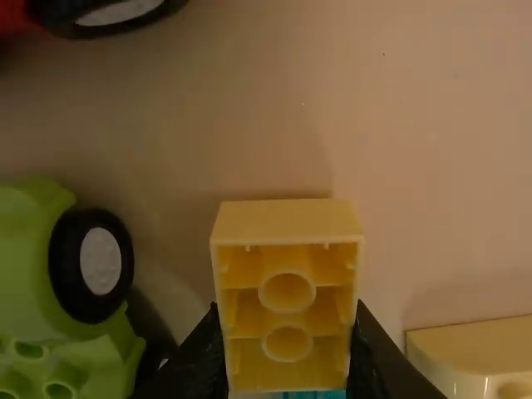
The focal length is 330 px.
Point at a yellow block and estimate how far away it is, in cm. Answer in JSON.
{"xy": [287, 219], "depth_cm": 7.7}
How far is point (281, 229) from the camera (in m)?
0.073
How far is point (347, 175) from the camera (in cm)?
8.8
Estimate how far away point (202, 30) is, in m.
0.074
